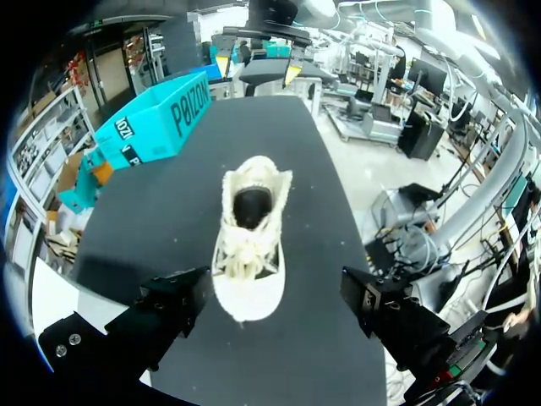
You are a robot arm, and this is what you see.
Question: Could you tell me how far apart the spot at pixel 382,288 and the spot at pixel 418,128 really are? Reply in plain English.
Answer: From the spot at pixel 382,288 to the spot at pixel 418,128 it is 2.206 m.

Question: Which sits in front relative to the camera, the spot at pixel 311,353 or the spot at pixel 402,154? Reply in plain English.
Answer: Out of the spot at pixel 311,353 and the spot at pixel 402,154, closest to the camera is the spot at pixel 311,353.

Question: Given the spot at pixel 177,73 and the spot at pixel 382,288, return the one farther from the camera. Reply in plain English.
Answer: Of the spot at pixel 177,73 and the spot at pixel 382,288, the one sitting further away is the spot at pixel 177,73.

